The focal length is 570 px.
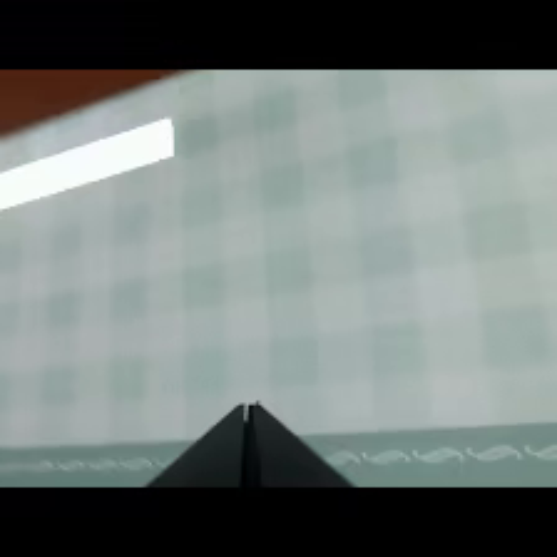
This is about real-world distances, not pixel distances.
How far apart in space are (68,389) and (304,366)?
216 mm

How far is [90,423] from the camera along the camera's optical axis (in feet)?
1.606

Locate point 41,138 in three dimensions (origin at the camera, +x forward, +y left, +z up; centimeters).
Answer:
(59.3, 20.8, 17.9)

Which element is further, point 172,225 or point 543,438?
point 172,225

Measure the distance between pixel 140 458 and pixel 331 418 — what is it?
0.538 feet

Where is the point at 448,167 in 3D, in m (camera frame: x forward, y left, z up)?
(0.412, -0.149, 0.103)

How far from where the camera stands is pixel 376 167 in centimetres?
43.8

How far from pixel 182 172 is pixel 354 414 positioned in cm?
26.4

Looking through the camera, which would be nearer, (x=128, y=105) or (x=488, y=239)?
(x=488, y=239)

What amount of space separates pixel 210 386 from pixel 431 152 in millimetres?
243

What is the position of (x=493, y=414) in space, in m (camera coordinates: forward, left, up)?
(0.363, -0.160, -0.066)

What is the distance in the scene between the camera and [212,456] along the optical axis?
148 millimetres

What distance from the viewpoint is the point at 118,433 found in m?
0.477

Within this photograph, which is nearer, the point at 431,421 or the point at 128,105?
the point at 431,421

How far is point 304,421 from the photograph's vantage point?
0.414 meters

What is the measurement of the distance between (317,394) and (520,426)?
0.133 meters

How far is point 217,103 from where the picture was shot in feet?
1.698

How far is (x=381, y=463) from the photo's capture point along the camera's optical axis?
1.268ft

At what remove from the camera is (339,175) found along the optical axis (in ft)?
1.478

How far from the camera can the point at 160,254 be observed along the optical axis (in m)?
0.499

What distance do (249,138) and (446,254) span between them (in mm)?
199
